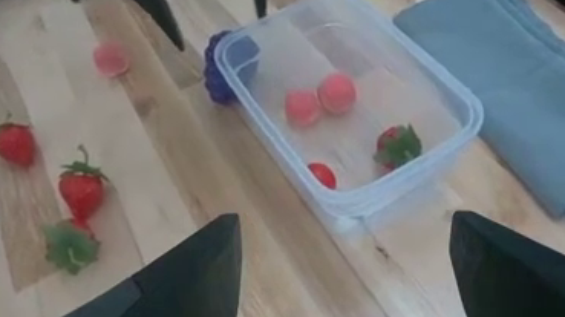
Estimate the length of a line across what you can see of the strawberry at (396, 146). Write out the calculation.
Physical size ≈ 3.6 cm
Edge pixels: (374, 158), (417, 135)
Size in the image = sqrt((417 - 374)^2 + (158 - 135)^2) = 49 px
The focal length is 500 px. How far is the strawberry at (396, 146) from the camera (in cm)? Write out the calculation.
Distance from the camera = focal length * physical size / size in the image = 500 * 3.6 / 49 = 36.7 cm
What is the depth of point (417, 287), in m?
0.33
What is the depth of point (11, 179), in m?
0.42
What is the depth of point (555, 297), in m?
0.07
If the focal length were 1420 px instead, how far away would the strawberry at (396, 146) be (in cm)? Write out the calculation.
Distance from the camera = focal length * physical size / size in the image = 1420 * 3.6 / 49 = 104.3 cm
